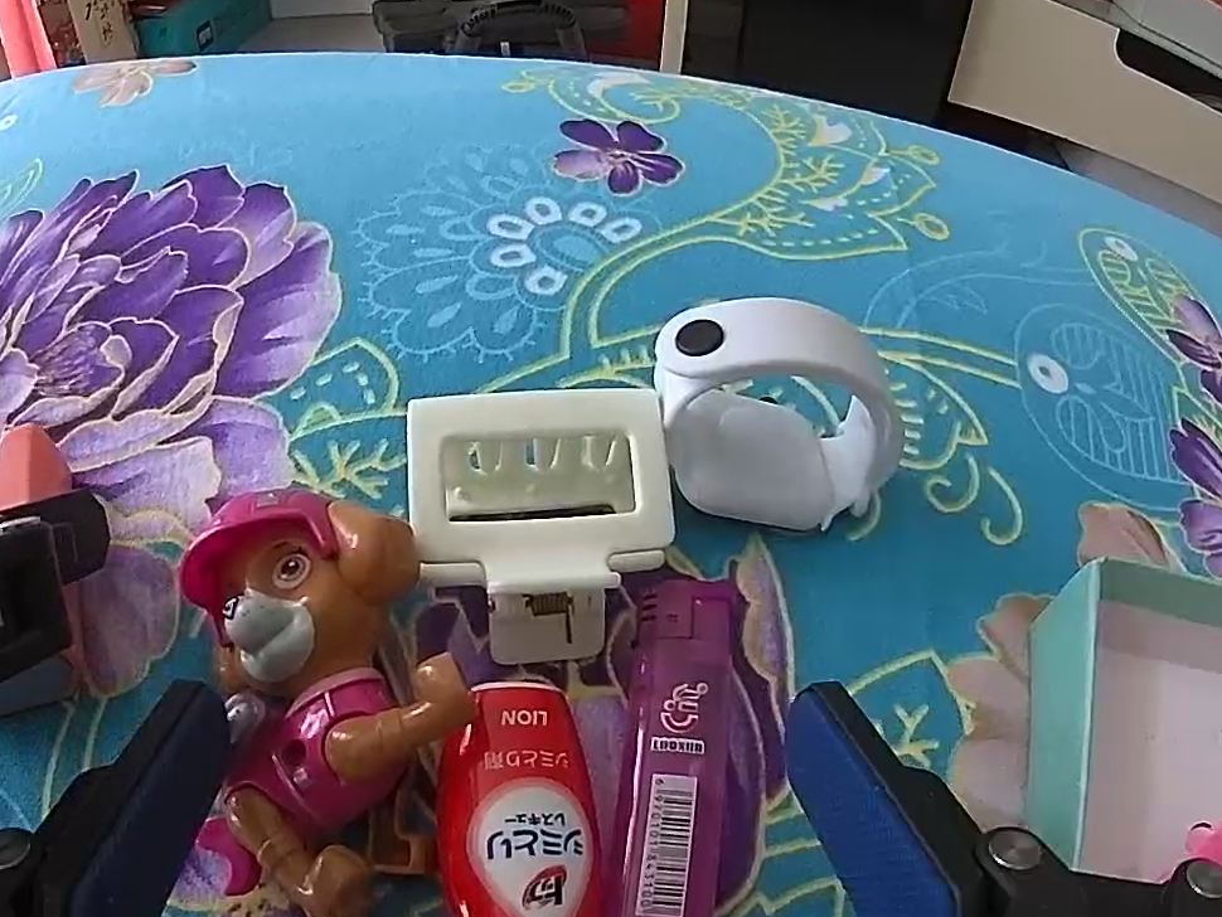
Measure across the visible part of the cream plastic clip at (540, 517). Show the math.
True span ≈ 5.4 cm
Opposite edges: (533, 390), (550, 662)
Span in pixels = sqrt((550 - 533)^2 + (662 - 390)^2) = 273 px
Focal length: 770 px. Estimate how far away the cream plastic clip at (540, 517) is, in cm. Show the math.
Depth = focal length * true span / span in pixels = 770 * 5.4 / 273 = 15.2 cm
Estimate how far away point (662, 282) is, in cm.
20.9
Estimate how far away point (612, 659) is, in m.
0.154
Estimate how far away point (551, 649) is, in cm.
15.1
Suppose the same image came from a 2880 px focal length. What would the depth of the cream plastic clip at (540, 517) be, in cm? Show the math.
Depth = focal length * true span / span in pixels = 2880 * 5.4 / 273 = 57.0 cm
